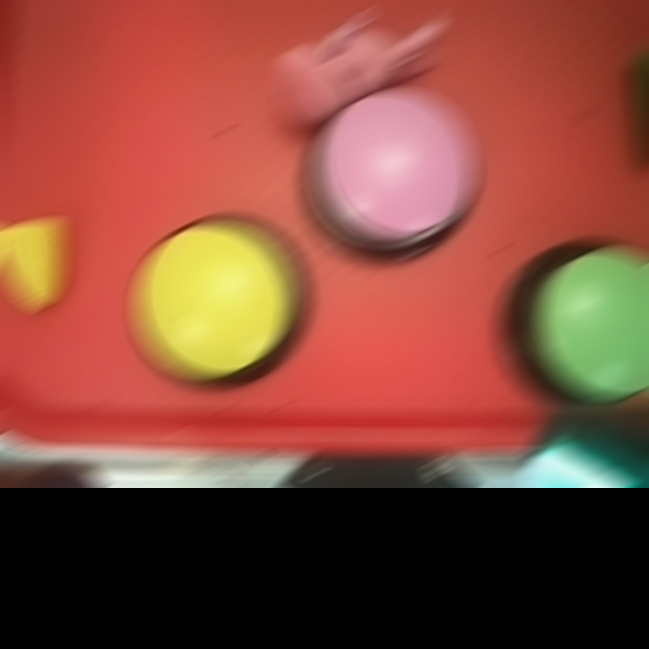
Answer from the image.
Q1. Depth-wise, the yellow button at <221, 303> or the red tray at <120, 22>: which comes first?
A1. the yellow button

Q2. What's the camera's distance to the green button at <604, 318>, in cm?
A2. about 25.3 centimetres

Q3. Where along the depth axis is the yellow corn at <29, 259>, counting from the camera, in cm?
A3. about 26.7 centimetres

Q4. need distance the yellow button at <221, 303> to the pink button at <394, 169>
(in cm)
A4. about 10.2 centimetres

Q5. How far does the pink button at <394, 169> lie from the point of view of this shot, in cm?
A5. about 26.4 centimetres

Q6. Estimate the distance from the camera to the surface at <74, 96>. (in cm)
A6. about 30.6 centimetres

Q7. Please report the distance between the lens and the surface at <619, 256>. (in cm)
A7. about 26.1 centimetres

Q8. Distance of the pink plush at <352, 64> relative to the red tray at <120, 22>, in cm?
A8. about 13.8 centimetres

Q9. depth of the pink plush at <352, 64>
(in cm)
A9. about 27.0 centimetres

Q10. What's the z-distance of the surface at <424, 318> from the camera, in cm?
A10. about 28.7 centimetres

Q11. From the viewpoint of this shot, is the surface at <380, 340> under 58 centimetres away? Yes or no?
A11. yes

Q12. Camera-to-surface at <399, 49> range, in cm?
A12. about 28.1 centimetres

